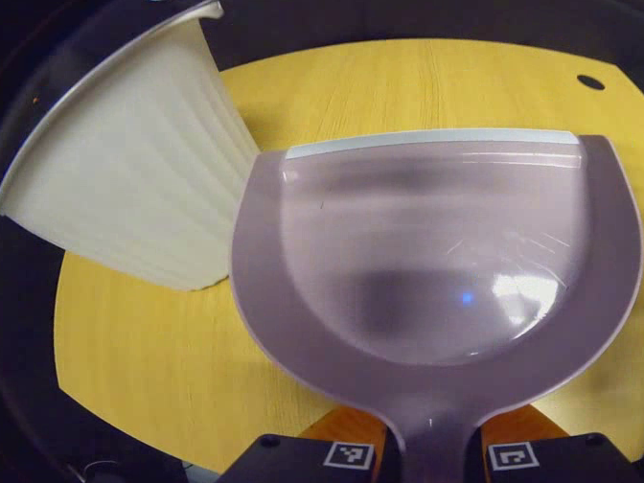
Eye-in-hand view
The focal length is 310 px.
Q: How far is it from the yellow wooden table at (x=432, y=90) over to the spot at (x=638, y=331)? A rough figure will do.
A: approx. 0.28 m
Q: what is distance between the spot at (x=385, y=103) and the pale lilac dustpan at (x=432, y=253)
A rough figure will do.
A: approx. 0.18 m
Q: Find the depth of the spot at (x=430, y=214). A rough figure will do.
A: approx. 0.15 m
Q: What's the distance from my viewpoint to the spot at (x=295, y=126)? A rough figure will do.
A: approx. 0.26 m
